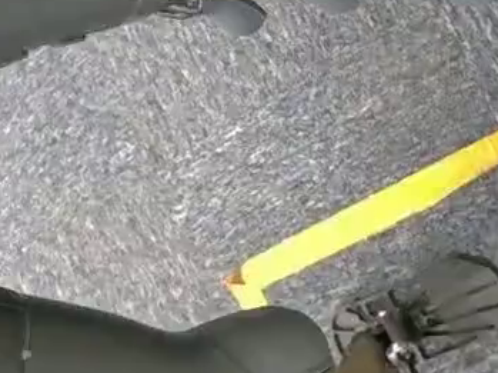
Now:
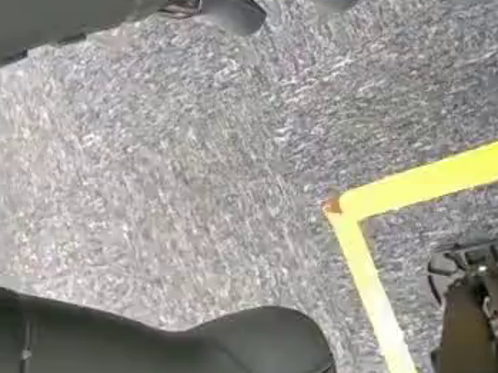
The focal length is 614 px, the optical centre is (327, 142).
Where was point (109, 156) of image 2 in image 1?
[2, 259]
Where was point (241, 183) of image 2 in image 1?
[143, 268]
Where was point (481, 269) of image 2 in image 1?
[381, 315]
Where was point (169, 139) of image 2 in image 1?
[65, 232]
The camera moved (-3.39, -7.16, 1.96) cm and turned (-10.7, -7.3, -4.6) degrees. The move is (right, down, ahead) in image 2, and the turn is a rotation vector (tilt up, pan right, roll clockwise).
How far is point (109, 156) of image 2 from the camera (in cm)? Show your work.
Match in image 1: (2, 259)
Lens distortion: small
Corrected for the turn = (2, 259) rotated by (10.7, 7.3, 4.6) degrees = (97, 118)
Shift in y = 118 - 156 = -38 px
Pixels from centre = 118 - 142 = -24 px
Depth = (focal length * move down - pixels from centre * move ahead) / shift = (614 * (-7.16) - (-24) * 1.96) / (-38) = (-4396.24 - (-47.04)) / (-38) = -4349.2 / (-38) = 114.5 cm
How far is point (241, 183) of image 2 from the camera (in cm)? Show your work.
Match in image 1: (143, 268)
Lens distortion: small
Corrected for the turn = (143, 268) rotated by (10.7, 7.3, 4.6) degrees = (224, 138)
Shift in y = 138 - 183 = -45 px
Pixels from centre = 138 - 142 = -4 px
Depth = (focal length * move down - pixels from centre * move ahead) / shift = (614 * (-7.16) - (-4) * 1.96) / (-45) = (-4396.24 - (-7.84)) / (-45) = -4388.4 / (-45) = 97.5 cm
